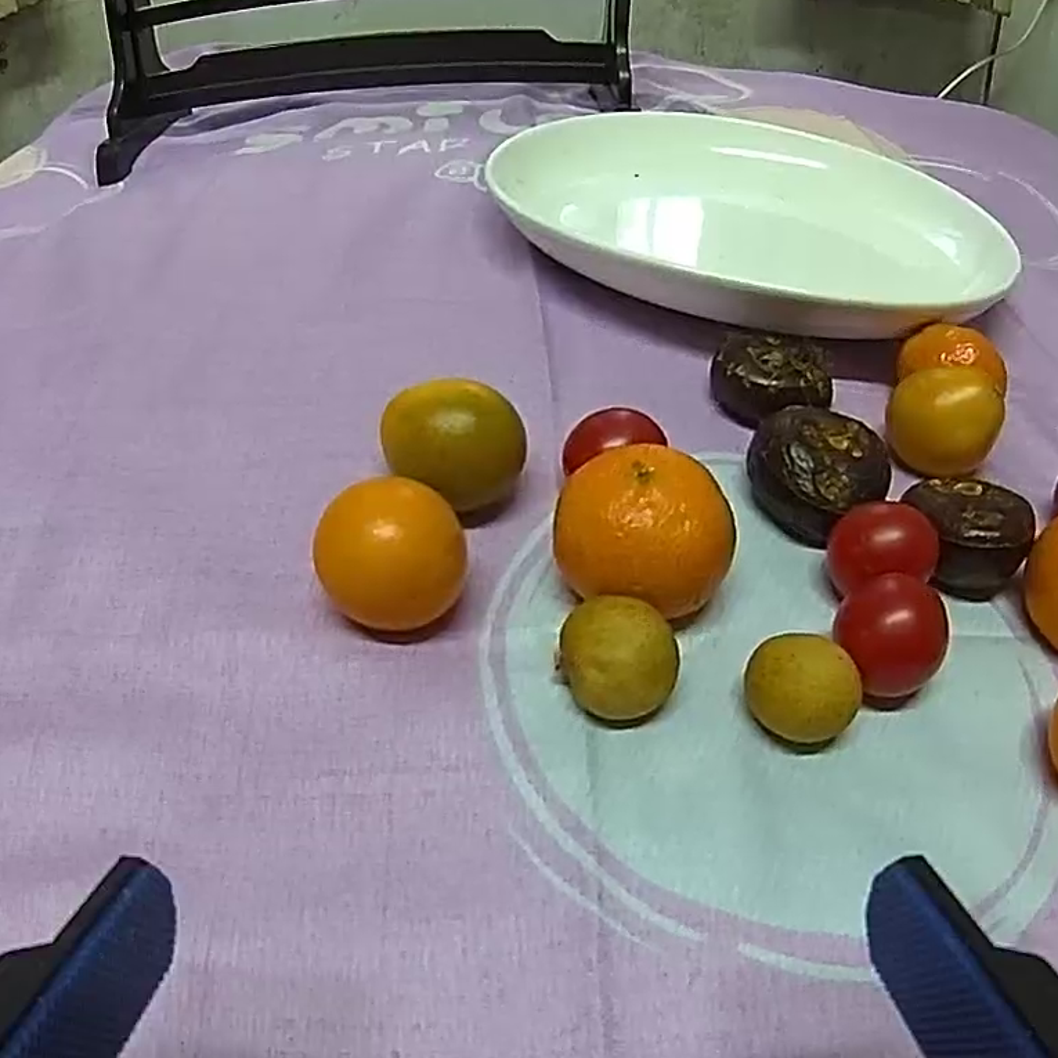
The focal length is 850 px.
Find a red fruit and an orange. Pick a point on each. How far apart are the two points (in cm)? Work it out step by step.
Red fruit: at (889, 624), depth ≈ 18.9 cm
Orange: at (643, 517), depth ≈ 19.9 cm
Offset across the image ≈ 6.4 cm
Depth offset = 19.9 - 18.9 = 1.0 cm
Distance = √(offset across the image² + depth offset²) = √(6.4² + 1.0²) = 6.5 cm
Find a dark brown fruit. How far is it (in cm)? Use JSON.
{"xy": [812, 462], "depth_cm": 23.1}
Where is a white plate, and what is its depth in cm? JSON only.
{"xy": [721, 219], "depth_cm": 38.7}
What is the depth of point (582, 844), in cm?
17.7
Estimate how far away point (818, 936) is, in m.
0.161
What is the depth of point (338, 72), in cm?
49.3
